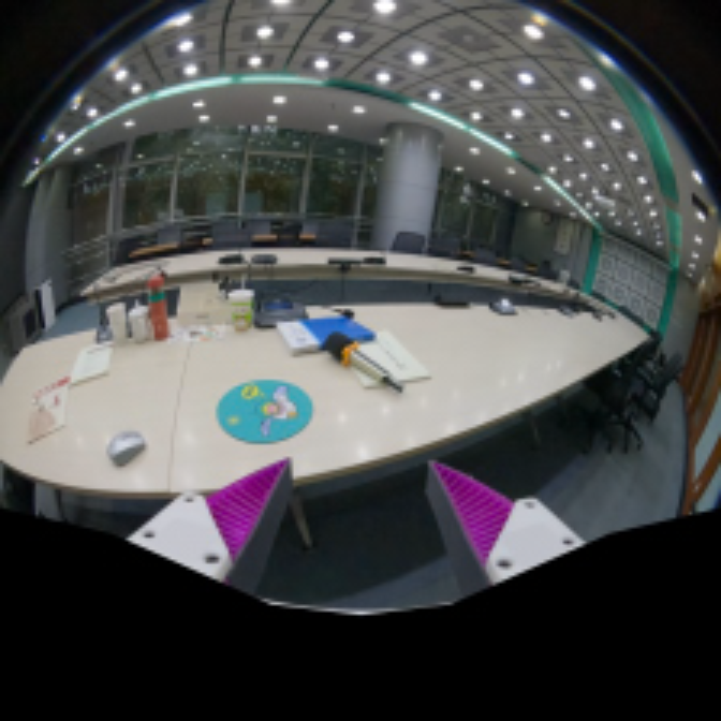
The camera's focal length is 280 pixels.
Query: How far from point (593, 381) is point (181, 178)? [meters] A rough figure will do.
Result: 6.5
Query: How far into the scene is point (449, 577), counting from the camera? [meters] A rough figure will do.
Result: 0.9
Query: Could you estimate how far point (555, 439) is from the camera? [meters] A rough figure will do.
Result: 1.7
